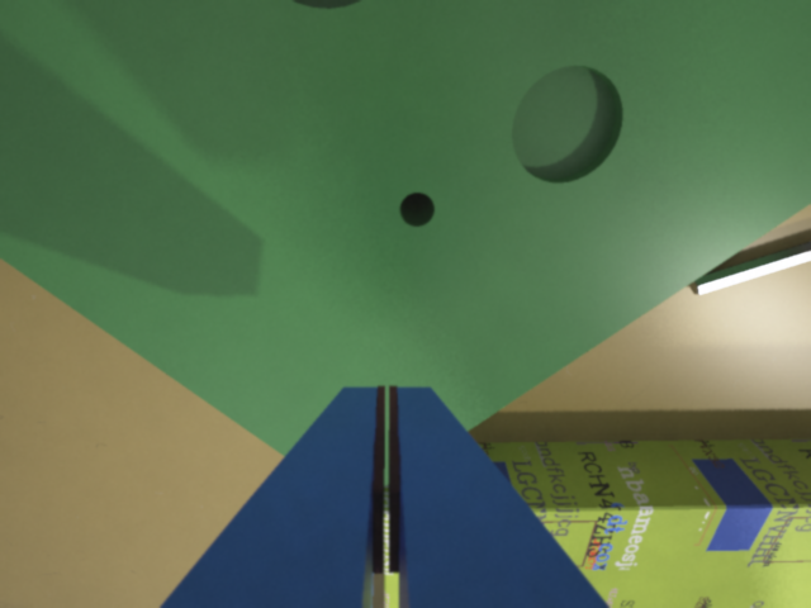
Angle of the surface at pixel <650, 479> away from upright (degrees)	0
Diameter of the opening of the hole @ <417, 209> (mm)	9
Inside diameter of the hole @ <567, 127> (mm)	26
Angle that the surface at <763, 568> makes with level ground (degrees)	0
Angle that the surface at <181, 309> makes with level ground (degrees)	0
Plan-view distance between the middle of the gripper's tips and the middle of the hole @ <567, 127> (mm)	72
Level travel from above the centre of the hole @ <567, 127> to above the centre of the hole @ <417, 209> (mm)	40
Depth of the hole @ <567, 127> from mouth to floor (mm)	5
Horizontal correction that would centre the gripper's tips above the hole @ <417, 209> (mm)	39
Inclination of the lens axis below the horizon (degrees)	62
